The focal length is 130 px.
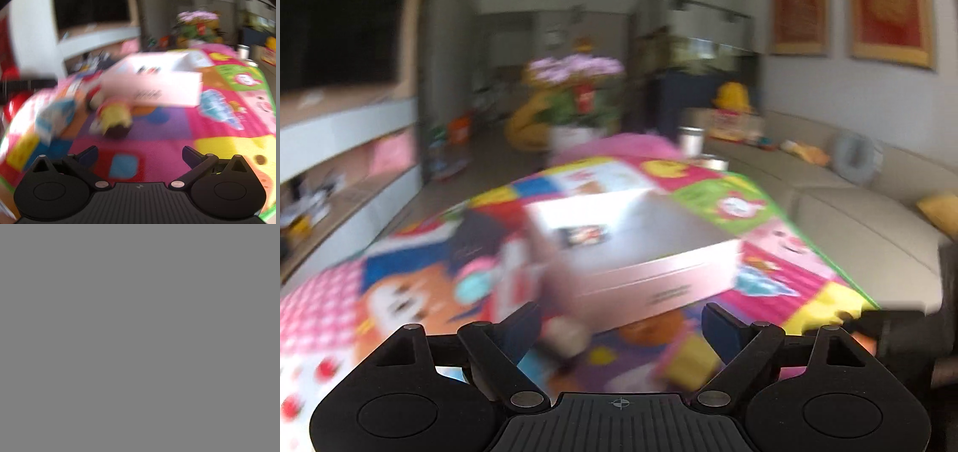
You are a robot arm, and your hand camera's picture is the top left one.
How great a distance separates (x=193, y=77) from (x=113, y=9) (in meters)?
2.191

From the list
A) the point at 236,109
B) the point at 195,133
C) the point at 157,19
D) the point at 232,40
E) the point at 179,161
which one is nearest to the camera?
the point at 179,161

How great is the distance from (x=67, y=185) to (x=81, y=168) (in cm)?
2.0

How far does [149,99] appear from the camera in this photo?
25.9 centimetres

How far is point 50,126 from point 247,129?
0.372 metres

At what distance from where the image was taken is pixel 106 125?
0.180 m

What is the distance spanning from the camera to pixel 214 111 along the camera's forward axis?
0.227 meters

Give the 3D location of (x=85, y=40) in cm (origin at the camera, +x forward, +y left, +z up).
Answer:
(125.0, 65.5, 90.2)

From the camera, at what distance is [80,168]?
2.71 inches

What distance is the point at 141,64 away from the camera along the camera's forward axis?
40.3 centimetres

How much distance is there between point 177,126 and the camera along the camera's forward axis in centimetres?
20.7

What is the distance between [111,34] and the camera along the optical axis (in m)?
1.577

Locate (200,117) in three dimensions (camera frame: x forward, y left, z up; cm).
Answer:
(21.6, -11.1, -0.3)

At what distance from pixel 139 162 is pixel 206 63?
52.4cm

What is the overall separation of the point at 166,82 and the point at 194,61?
15.25 inches

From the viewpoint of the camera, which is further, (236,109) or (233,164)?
(236,109)

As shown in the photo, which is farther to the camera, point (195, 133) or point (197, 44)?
point (197, 44)

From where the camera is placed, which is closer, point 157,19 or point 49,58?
point 49,58

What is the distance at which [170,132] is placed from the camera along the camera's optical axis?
20.0 centimetres

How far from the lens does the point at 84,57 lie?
1625mm

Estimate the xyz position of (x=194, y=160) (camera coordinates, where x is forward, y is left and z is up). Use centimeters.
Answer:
(9.7, -4.6, -3.7)

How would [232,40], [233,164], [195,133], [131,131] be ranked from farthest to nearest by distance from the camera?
[232,40] > [131,131] > [195,133] > [233,164]

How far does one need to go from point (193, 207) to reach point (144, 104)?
0.238 meters
